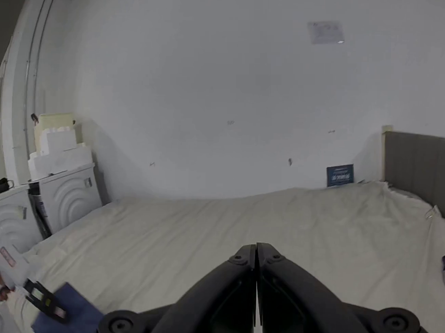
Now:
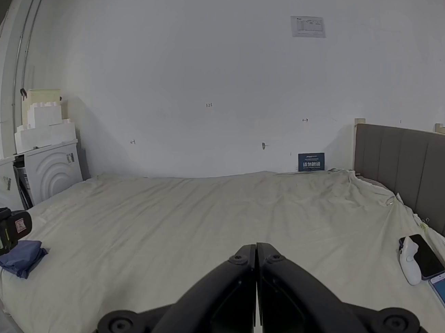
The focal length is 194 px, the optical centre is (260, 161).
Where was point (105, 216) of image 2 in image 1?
[130, 248]
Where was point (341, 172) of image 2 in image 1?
[373, 185]
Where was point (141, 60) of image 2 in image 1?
[154, 79]
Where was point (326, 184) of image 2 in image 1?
[360, 199]
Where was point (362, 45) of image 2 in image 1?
[381, 48]
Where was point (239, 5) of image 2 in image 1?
[251, 15]
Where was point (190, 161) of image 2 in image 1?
[214, 181]
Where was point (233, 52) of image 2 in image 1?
[250, 65]
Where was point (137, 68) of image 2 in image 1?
[150, 88]
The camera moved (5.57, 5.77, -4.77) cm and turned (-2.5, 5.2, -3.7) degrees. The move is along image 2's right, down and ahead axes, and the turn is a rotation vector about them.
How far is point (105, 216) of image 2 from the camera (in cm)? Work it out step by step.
In image 1: (130, 248)
Lens distortion: too large to triangulate
Depth by eye ≈ 63.3 cm
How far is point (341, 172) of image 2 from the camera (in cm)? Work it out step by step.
In image 1: (373, 185)
Lens distortion: too large to triangulate
Depth by eye ≈ 106.6 cm
